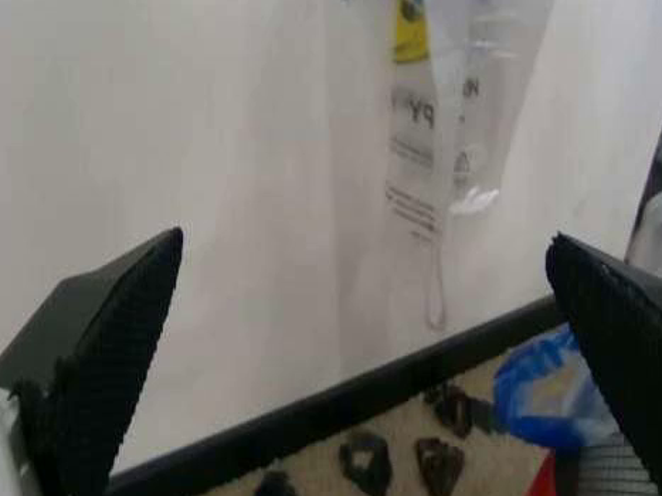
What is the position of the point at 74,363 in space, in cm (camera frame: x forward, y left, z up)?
(7.5, 4.2, -1.4)

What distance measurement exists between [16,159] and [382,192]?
0.31 m

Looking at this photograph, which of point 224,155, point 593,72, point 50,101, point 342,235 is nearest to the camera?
point 50,101

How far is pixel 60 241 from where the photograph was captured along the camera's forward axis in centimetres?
33.6

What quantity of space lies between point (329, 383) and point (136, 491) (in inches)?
8.35

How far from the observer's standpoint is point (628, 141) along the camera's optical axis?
68.4 cm

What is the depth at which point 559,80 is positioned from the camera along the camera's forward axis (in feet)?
1.82

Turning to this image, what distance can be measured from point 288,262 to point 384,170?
0.392 feet

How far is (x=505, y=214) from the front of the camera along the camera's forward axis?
584mm

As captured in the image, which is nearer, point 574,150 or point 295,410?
point 295,410

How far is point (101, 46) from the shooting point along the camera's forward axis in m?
0.31

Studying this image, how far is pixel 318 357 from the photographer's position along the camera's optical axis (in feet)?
1.65

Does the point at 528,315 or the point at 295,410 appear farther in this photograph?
the point at 528,315

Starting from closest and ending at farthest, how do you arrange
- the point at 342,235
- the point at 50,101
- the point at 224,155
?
the point at 50,101, the point at 224,155, the point at 342,235

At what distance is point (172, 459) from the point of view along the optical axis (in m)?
0.45

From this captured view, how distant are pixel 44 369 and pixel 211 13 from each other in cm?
30.5

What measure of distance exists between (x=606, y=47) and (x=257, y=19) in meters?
0.47

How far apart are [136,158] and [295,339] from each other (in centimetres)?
21.3

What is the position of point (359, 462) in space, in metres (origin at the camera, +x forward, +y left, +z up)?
(0.523, -0.033, -0.183)

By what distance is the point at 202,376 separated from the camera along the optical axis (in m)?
0.44

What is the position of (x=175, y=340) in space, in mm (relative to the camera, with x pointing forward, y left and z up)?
(410, 139, -62)

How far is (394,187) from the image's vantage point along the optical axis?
1.402 ft

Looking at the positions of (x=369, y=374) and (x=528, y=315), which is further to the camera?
(x=528, y=315)
